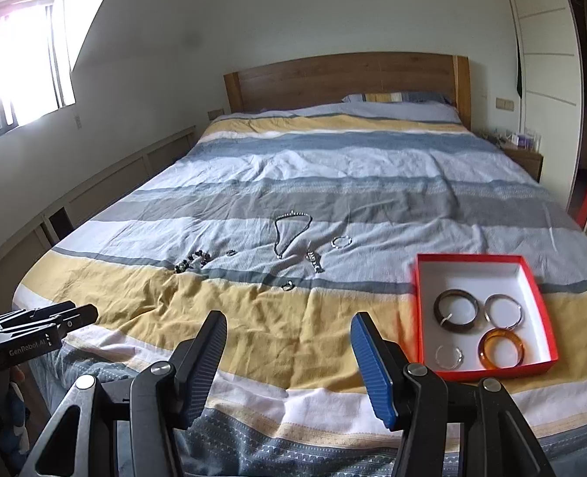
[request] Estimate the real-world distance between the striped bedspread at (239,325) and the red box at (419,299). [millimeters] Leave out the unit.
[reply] 261
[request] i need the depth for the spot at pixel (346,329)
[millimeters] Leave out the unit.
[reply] 349
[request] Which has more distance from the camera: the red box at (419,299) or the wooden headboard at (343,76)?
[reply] wooden headboard
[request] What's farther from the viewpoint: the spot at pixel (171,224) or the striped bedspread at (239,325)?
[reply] spot at pixel (171,224)
